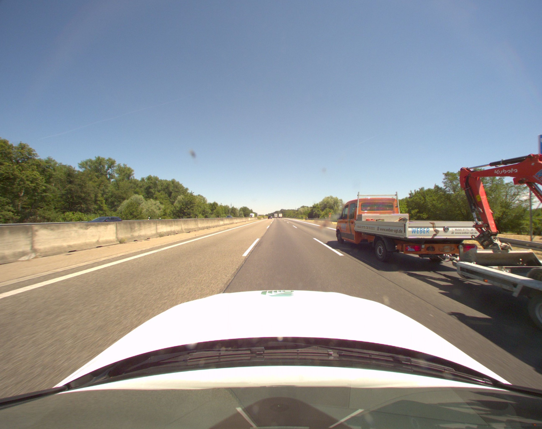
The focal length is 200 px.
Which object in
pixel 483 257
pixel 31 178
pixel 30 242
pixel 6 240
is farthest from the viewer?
pixel 31 178

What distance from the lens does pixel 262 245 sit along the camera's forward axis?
33.3 feet

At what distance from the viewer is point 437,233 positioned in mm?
4247

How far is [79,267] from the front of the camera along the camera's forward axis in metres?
6.12

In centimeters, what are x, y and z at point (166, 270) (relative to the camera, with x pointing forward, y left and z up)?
(564, 299, -157)

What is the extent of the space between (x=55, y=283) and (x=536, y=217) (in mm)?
9656

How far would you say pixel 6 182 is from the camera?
47414 mm

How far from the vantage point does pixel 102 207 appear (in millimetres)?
72989

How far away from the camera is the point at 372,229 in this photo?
7172mm

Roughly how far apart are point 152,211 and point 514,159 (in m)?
72.7

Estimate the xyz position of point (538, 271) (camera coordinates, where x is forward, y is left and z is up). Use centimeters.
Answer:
(321, -418, -91)

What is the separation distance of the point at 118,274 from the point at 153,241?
723 cm

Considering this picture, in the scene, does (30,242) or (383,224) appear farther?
(30,242)

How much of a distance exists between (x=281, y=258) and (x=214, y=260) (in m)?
2.30

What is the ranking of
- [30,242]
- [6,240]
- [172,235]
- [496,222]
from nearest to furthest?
[496,222] < [6,240] < [30,242] < [172,235]

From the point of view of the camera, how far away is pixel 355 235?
8825mm

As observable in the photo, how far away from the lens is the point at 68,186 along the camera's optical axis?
62.8 m

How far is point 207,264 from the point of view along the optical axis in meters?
6.29

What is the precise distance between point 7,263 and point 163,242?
5.52 meters

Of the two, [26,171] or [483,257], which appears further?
[26,171]

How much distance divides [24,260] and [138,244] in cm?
424

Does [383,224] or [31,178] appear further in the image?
[31,178]

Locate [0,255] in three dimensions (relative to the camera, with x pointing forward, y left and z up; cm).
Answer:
(628, 850, -129)
